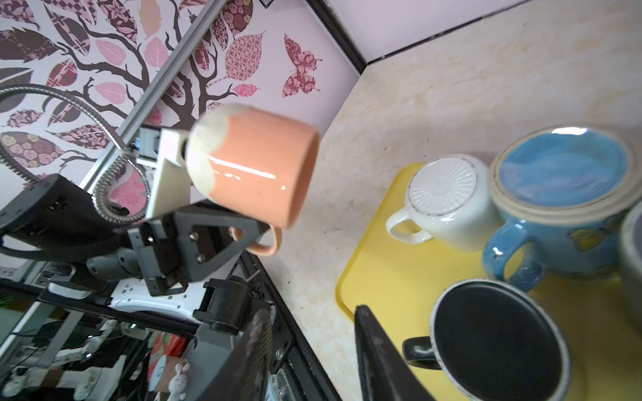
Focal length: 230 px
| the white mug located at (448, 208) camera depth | 238 millimeters |
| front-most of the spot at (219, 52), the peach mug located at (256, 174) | The peach mug located at (256, 174) |
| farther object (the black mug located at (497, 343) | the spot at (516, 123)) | The spot at (516, 123) |
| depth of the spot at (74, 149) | 542 millimeters |
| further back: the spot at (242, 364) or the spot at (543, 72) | The spot at (543, 72) |
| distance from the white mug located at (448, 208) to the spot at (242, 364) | 241 millimeters |
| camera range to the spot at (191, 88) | 623 millimeters |
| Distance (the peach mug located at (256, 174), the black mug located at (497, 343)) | 203 millimeters |
